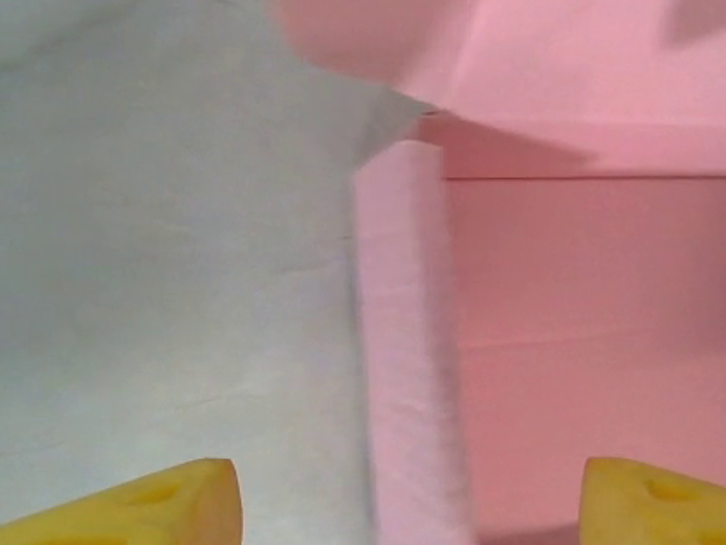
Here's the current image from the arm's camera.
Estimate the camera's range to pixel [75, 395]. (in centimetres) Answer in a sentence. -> Pixel [75, 395] has a depth from the camera of 14.2 cm.
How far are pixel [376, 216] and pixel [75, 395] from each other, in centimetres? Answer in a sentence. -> The Euclidean distance from pixel [376, 216] to pixel [75, 395] measures 7.2 cm.
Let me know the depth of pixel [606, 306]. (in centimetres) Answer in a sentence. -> Pixel [606, 306] sits 17.9 cm from the camera.
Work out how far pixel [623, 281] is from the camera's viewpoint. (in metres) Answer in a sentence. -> The camera is separated from pixel [623, 281] by 0.181 m.
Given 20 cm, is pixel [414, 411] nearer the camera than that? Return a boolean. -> True
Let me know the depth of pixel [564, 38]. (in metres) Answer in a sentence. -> Along the camera's viewing axis, pixel [564, 38] is 0.112 m out.
